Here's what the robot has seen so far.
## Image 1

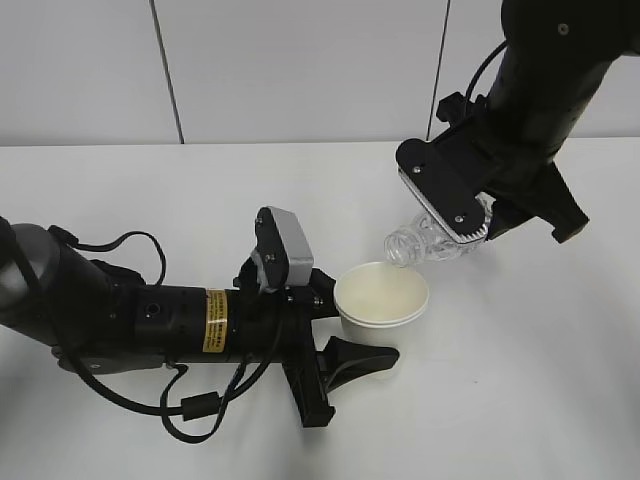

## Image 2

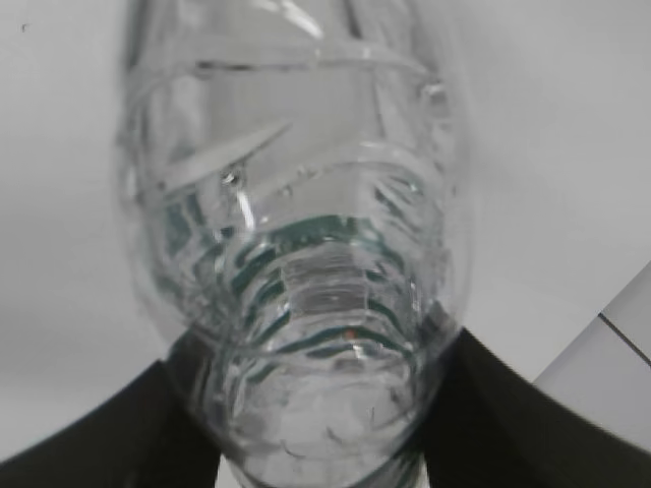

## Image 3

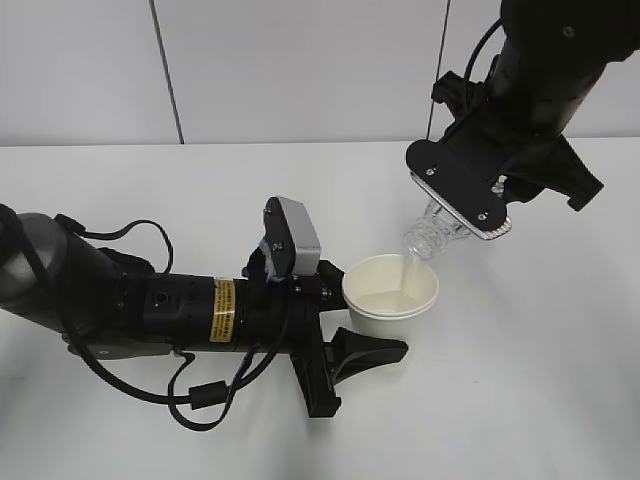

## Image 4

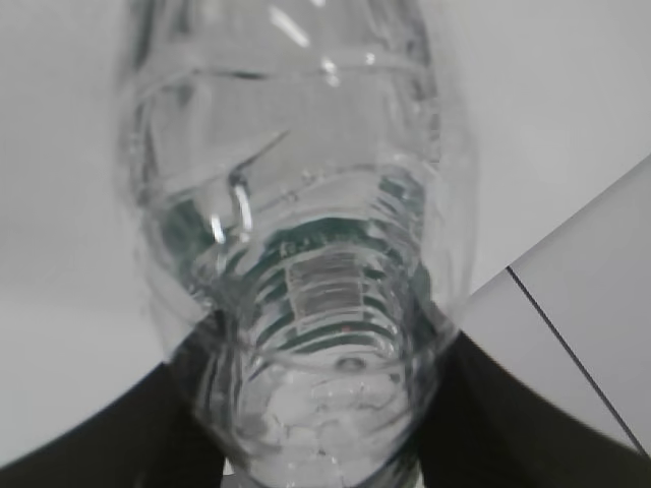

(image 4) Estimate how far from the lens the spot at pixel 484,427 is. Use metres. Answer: 0.070 m
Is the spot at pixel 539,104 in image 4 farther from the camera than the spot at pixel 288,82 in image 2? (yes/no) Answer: Yes
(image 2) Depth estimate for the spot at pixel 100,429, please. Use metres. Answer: 0.070 m
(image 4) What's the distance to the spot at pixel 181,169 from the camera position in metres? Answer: 0.263 m
